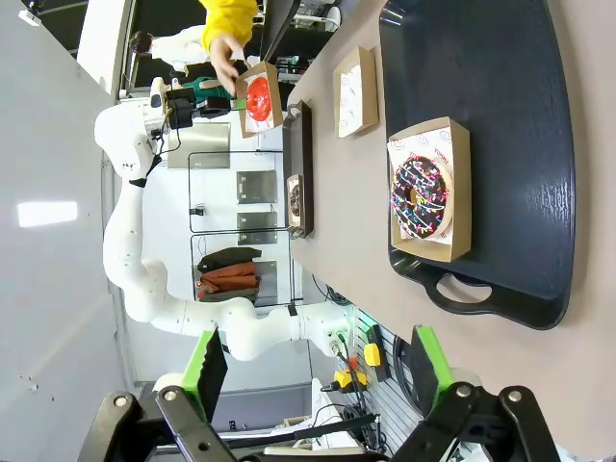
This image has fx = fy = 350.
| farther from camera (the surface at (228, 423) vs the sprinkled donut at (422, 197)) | the surface at (228, 423) |
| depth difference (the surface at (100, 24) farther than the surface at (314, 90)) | 76.4 inches |
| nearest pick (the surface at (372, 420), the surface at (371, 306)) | the surface at (371, 306) |
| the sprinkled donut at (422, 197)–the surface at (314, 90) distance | 25.5 inches |
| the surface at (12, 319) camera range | 66.1 inches |
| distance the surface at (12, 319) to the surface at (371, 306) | 93.6 inches |
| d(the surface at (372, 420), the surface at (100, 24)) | 167.9 inches |
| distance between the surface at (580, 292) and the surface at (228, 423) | 216.6 inches |
